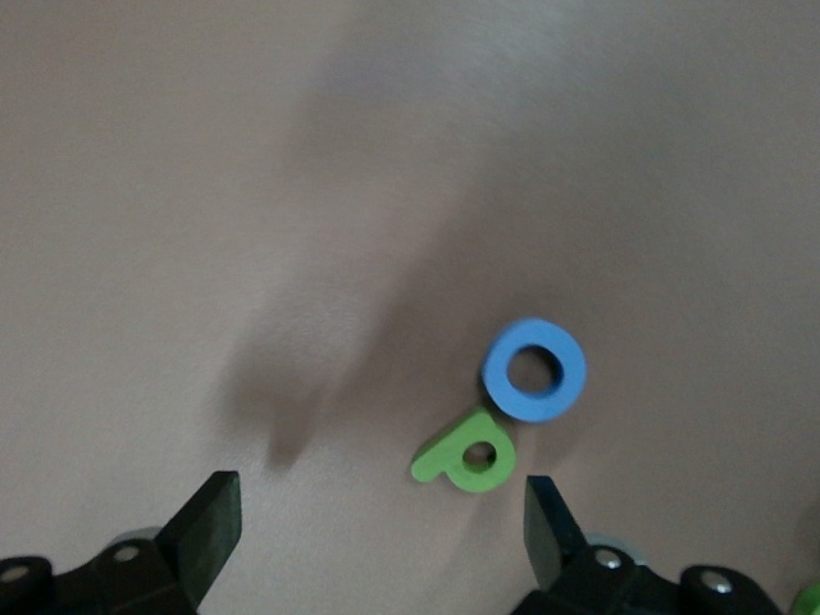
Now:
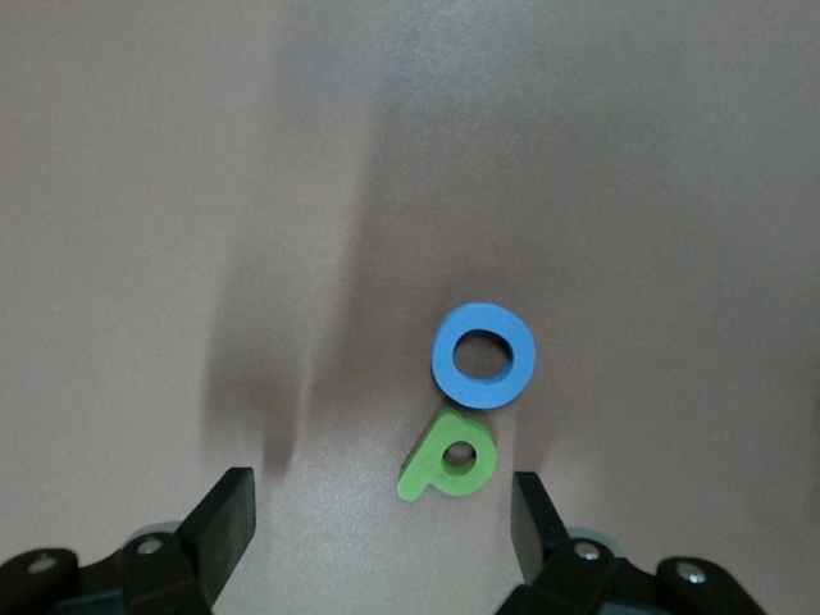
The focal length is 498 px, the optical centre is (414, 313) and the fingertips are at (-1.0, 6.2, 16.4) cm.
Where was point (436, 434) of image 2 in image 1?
[462, 430]
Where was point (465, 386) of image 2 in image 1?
[510, 393]
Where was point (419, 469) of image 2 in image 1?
[438, 456]
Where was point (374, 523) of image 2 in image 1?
[382, 497]
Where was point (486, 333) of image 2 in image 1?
[541, 350]
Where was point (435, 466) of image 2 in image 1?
[455, 457]
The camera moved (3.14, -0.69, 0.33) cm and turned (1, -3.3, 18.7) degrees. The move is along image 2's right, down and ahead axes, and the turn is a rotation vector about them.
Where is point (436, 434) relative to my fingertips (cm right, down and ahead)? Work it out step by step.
Match in image 1: (462, 430)
Lens distortion: small
Corrected for the turn = (462, 430) rotated by (-1, 3.3, -18.7) degrees = (528, 414)
Parallax in x = 528 - 436 = 92 px
Pixels from centre = 528 - 414 = 114 px
Depth = (focal length × move right - pixels from centre × move ahead) / parallax = (498 × 3.14 - 114 × 0.33) / 92 = (1563.72 - 37.62) / 92 = 1526.1 / 92 = 16.6 cm
Right of the camera = (x - centre x) × depth / focal length = (436 - 414) × 16.6 / 498 = 0.7 cm
Down from the camera = (y - centre y) × depth / focal length = (434 - 313) × 16.6 / 498 = 4.0 cm
From the fingertips = (right, down, depth) - fingertips = (0.7, 4.0, 16.6) - (-1.0, 6.2, 16.4) = (1.7, -2.2, 0.2) cm
Between the fingers? no
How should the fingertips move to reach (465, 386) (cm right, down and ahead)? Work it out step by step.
Match in image 1: (510, 393)
Lens distortion: small
Corrected for the turn = (510, 393) rotated by (-1, 3.3, -18.7) degrees = (562, 363)
Parallax in x = 562 - 465 = 97 px
Pixels from centre = 562 - 414 = 148 px
Depth = (focal length × move right - pixels from centre × move ahead) / parallax = (498 × 3.14 - 148 × 0.33) / 97 = (1563.72 - 48.84) / 97 = 1514.88 / 97 = 15.6 cm
Right of the camera = (x - centre x) × depth / focal length = (465 - 414) × 15.6 / 498 = 1.6 cm
Down from the camera = (y - centre y) × depth / focal length = (386 - 313) × 15.6 / 498 = 2.3 cm
From the fingertips = (right, down, depth) - fingertips = (1.6, 2.3, 15.6) - (-1.0, 6.2, 16.4) = (2.6, -3.9, -0.8) cm
Between the fingers? no
